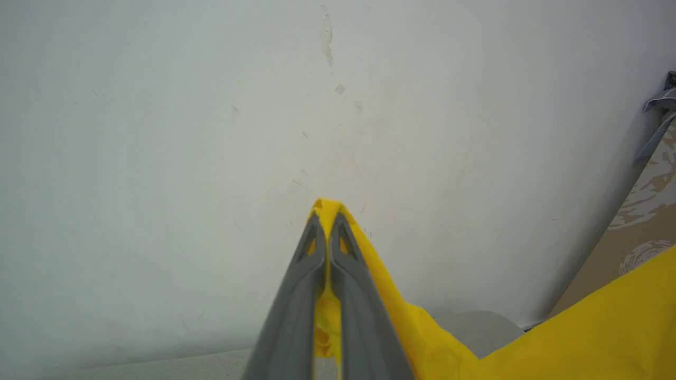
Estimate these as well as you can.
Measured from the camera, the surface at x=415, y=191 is 56.1 cm away.
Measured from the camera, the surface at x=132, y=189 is 43.0 cm away.
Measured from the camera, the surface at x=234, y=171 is 45.7 cm away.
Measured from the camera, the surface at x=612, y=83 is 58.8 cm away.
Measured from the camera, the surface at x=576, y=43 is 52.4 cm away.
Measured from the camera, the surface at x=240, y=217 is 49.2 cm away.
